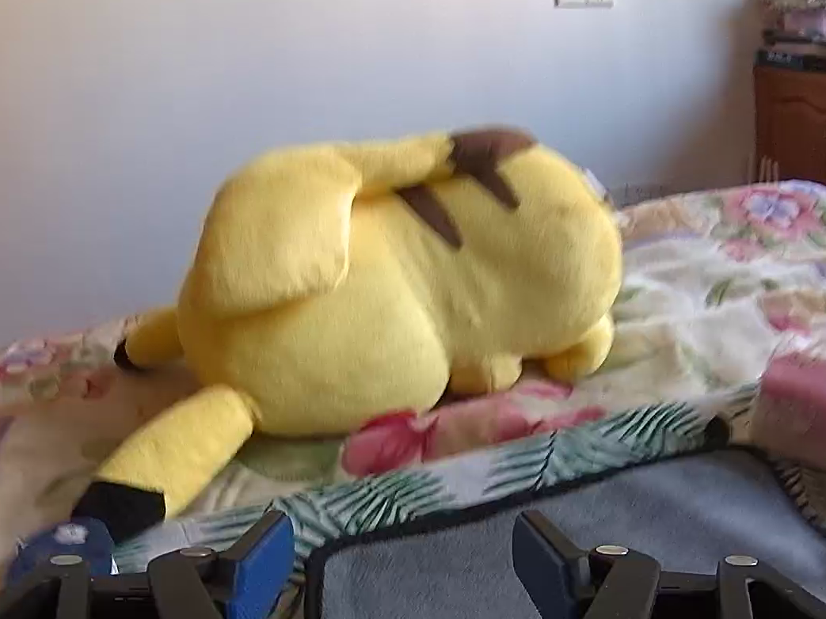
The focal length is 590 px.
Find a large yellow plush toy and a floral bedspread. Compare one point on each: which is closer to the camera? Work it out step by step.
Large yellow plush toy: at (402, 282), depth ≈ 44.6 cm
Floral bedspread: at (759, 267), depth ≈ 64.1 cm
Comparison: 44.6 < 64.1
Closer to the camera: large yellow plush toy
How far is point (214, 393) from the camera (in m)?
0.418
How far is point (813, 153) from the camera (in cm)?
124.8
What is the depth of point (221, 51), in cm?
116.6
